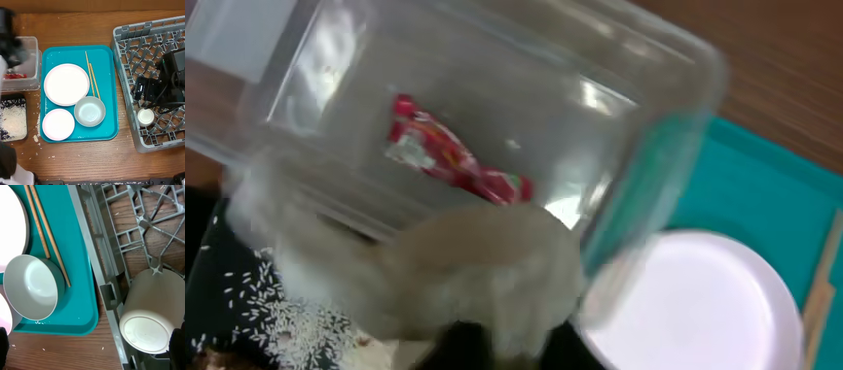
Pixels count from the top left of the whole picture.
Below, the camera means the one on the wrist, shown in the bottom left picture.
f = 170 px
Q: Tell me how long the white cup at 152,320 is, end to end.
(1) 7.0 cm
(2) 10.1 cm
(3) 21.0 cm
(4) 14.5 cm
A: (2)
